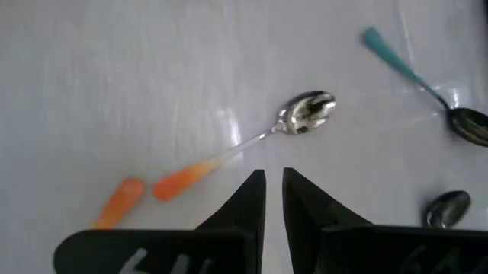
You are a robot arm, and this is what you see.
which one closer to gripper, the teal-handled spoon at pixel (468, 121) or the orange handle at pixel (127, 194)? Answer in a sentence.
Considering the teal-handled spoon at pixel (468, 121) and the orange handle at pixel (127, 194), the one nearest the gripper tips turns out to be the orange handle.
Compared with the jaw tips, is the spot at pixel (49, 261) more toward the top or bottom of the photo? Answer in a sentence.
The spot at pixel (49, 261) is nearer the bottom of the photo than the jaw tips.
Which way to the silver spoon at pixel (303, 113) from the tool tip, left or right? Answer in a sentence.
Relative to the gripper, the silver spoon at pixel (303, 113) is on the right.
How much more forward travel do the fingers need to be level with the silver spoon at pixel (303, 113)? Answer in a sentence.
In the pointing direction, the distance still to close between the jaws and the silver spoon at pixel (303, 113) is 12.3 centimetres.
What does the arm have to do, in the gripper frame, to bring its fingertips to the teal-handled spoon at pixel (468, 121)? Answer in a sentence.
The fingertips will meet the teal-handled spoon at pixel (468, 121) after a gripper-frame move of 23.0 centimetres to the right, 2.1 centimetres down and 16.0 centimetres forward.
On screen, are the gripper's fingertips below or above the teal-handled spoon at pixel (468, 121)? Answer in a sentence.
In the camera image, the gripper's fingertips are below the teal-handled spoon at pixel (468, 121).
